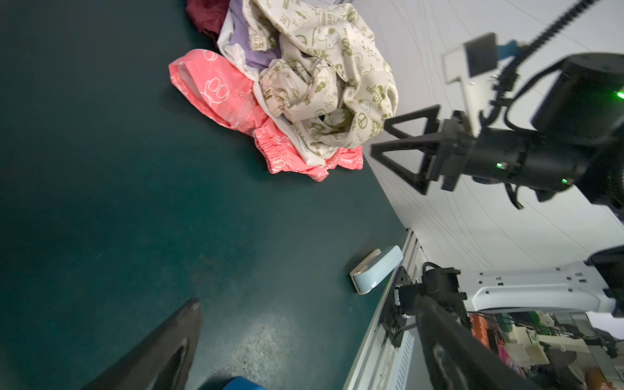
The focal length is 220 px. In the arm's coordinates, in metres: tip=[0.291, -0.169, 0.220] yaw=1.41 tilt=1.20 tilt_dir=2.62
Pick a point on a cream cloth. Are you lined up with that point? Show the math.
Cream cloth: at (324, 67)
Where the gripper would land, going straight down: (168, 337)
Offset right in the image ≈ 0.090 m
Offset up in the image ≈ 0.376 m
Image right, in the arm's axes = (cos(yaw), sin(yaw)) = (cos(1.41), sin(1.41)) = (0.160, 0.987)
Image up, in the arm's axes = (-sin(yaw), cos(yaw)) = (-0.987, 0.160)
Move = offset right × image right + offset up × image up = 0.090 × (0.160, 0.987) + 0.376 × (-0.987, 0.160) = (-0.357, 0.149) m
Target = tip + move = (0.291, -0.169) + (-0.357, 0.149) = (-0.066, -0.020) m
Length of the move = √((-0.357)² + 0.149²) = 0.387 m
Lined up (within 0.02 m)? 0.387 ≥ 0.02, so no
